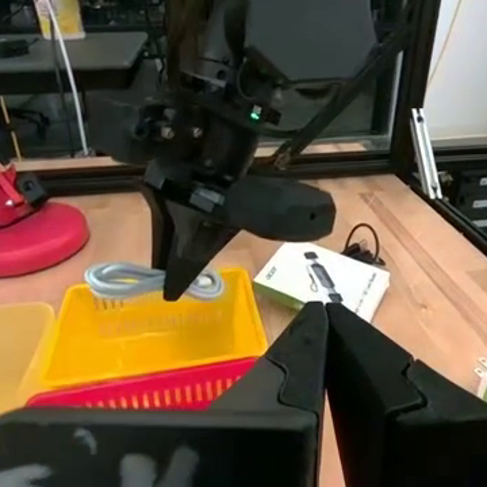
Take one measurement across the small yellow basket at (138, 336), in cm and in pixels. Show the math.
Real size ~ 15.4 cm
Edge pixels: (49, 339), (256, 307)
Apparent size = sqrt((256 - 49)**2 + (339 - 307)**2) = 209 px
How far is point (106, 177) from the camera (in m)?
0.694
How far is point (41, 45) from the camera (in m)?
1.013
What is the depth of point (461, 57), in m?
3.045
